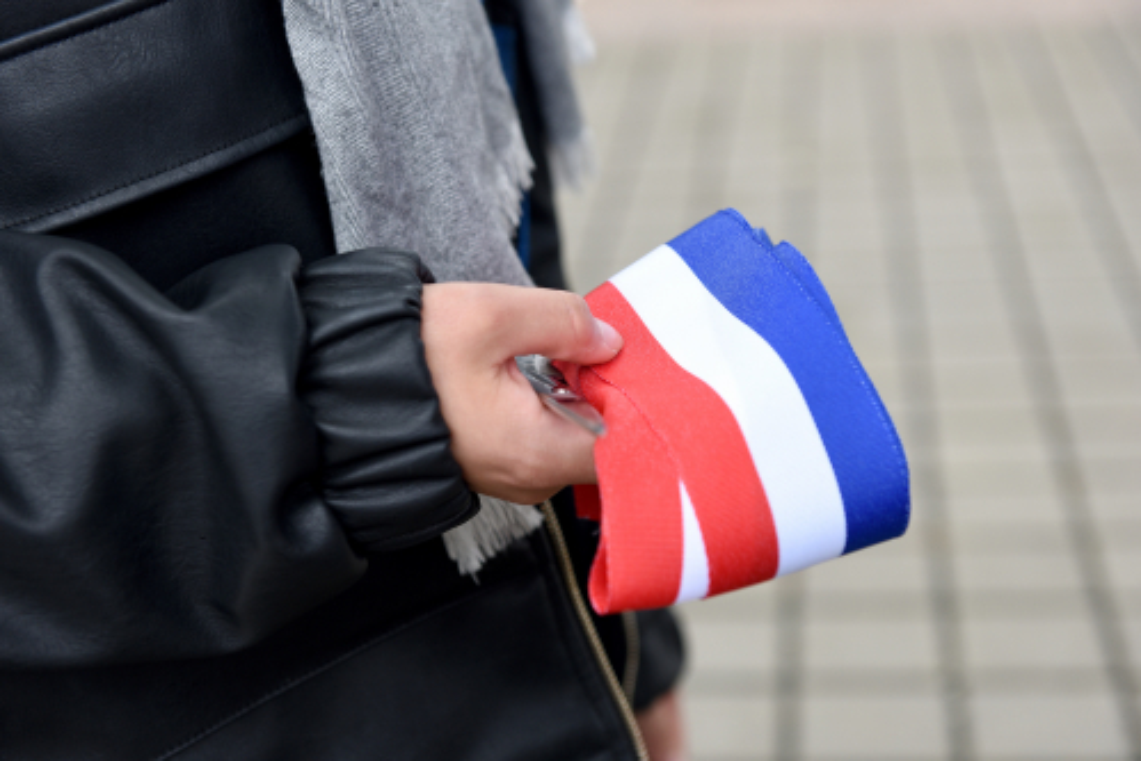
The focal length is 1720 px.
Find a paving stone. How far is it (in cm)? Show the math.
Pixel: (1048, 727)
Edge pixels: (975, 721), (1121, 732)
Size in pixels = √((1121 − 975)² + (732 − 721)²) = 146 px
Actual size ≈ 18.0 cm
Depth = focal length × actual size ÷ size in pixels = 1720 × 18.0 ÷ 146 = 212.1 cm
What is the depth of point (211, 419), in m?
0.967
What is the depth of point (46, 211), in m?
1.020
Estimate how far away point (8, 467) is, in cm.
95.0
